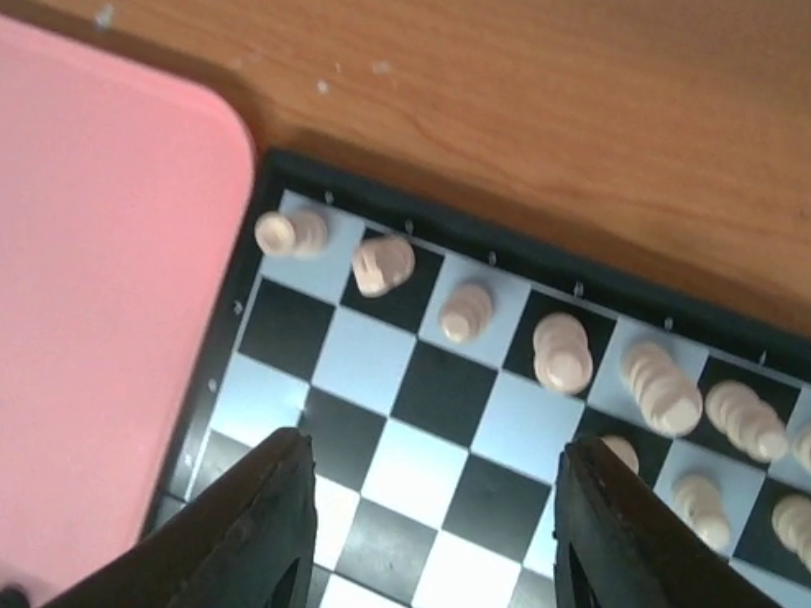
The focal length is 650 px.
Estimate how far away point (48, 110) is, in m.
0.268
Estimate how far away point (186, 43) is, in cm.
26.1
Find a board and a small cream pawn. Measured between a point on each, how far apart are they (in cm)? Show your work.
Board: pixel (439, 434), depth ≈ 23.1 cm
Small cream pawn: pixel (698, 500), depth ≈ 20.5 cm
Gap across the image ≈ 8.4 cm
Depth gap = 23.1 − 20.5 = 2.6 cm
Total distance = √(gap across the image² + depth gap²) = √(8.4² + 2.6²) = 8.8 cm
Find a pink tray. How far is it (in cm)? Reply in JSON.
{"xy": [81, 179], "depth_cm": 26.7}
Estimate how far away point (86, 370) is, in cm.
26.8
